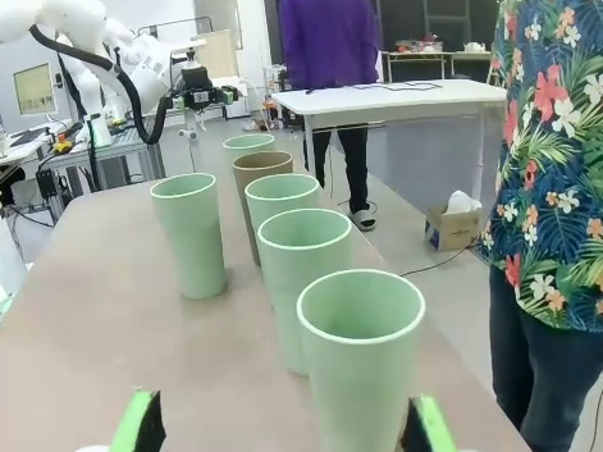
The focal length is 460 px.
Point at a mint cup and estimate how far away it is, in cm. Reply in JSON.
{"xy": [360, 316], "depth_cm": 35.5}
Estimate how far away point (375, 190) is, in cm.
335.3
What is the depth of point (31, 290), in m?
0.739
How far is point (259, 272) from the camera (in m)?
0.687
